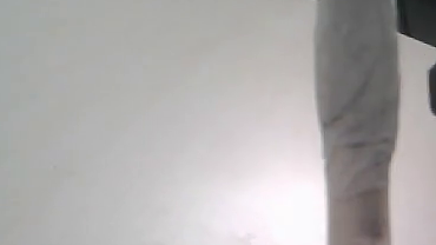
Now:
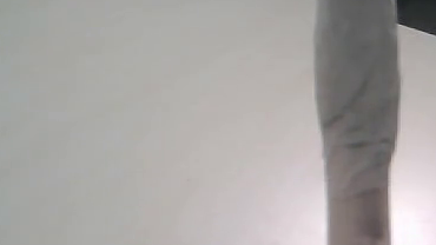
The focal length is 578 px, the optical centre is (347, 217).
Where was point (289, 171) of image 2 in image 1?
[180, 160]
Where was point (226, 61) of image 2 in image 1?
[110, 30]
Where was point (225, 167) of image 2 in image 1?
[103, 155]
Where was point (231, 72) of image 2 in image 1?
[115, 43]
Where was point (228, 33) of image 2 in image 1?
out of view
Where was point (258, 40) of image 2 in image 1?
[149, 8]
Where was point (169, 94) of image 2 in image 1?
[37, 66]
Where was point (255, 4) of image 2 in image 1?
out of view
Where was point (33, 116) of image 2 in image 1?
out of view
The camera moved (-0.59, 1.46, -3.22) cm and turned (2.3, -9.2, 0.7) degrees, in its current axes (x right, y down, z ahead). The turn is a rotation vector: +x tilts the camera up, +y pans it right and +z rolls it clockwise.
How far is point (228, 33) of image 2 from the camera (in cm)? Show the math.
In image 1: out of view, so can't triangulate
Depth ≈ 67.7 cm
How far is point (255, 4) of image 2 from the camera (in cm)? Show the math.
In image 1: out of view, so can't triangulate
Depth ≈ 78.6 cm
